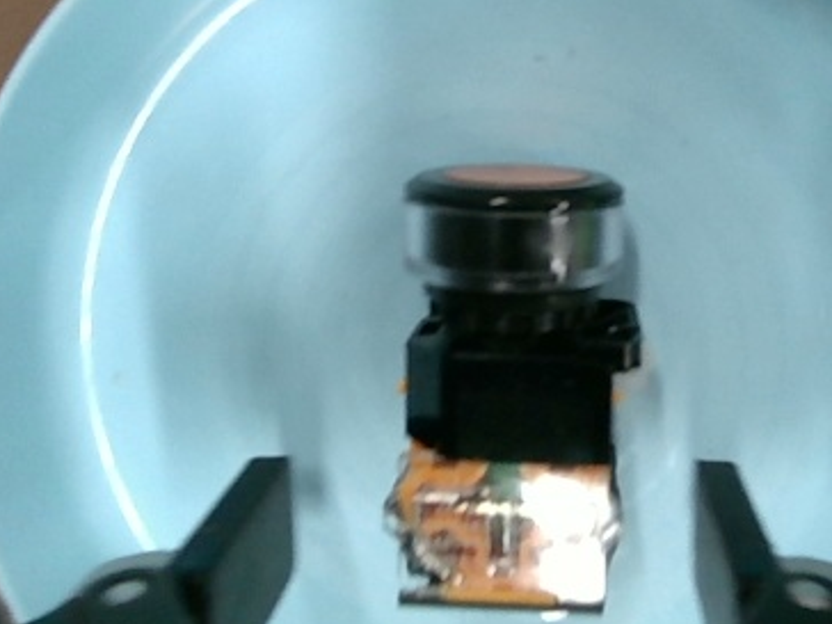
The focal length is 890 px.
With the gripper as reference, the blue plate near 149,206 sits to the left.
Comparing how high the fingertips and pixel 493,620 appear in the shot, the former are higher.
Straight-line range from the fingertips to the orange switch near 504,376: 5.0 centimetres.
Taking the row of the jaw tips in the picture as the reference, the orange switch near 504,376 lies above it.
